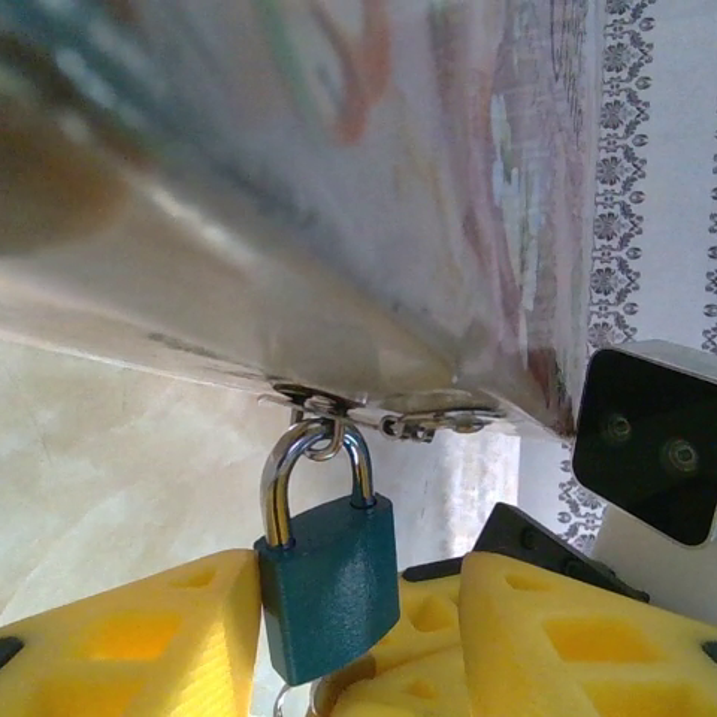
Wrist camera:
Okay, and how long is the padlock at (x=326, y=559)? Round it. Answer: 4 centimetres
